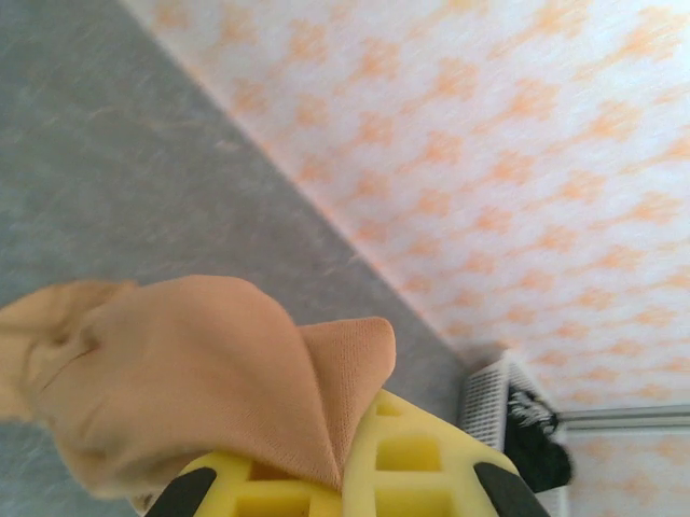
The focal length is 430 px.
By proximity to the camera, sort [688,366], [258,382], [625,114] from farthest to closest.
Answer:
1. [688,366]
2. [625,114]
3. [258,382]

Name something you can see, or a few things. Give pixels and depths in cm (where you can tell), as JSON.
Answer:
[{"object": "cloth", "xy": [195, 377]}, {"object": "basket", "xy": [485, 393], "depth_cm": 77.4}]

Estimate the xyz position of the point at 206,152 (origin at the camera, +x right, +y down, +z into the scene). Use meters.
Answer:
(-0.179, -0.144, 0.569)

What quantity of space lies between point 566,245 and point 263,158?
47.1 cm

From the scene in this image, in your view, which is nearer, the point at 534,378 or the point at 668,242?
the point at 668,242

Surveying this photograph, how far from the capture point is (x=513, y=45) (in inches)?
18.20

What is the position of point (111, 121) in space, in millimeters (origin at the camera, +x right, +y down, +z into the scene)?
(-262, -159, 483)

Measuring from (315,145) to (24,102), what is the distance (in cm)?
35.0

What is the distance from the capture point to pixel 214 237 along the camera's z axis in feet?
1.760

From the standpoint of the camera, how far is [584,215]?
583mm

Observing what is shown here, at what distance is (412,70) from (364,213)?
0.799 ft

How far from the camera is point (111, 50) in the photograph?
510mm

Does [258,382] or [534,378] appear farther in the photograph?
[534,378]

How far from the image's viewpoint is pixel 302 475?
0.064m

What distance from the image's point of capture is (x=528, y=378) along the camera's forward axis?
855mm

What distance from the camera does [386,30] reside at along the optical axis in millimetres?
491

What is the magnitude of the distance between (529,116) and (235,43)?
38.7 centimetres

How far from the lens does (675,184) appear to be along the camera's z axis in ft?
1.688
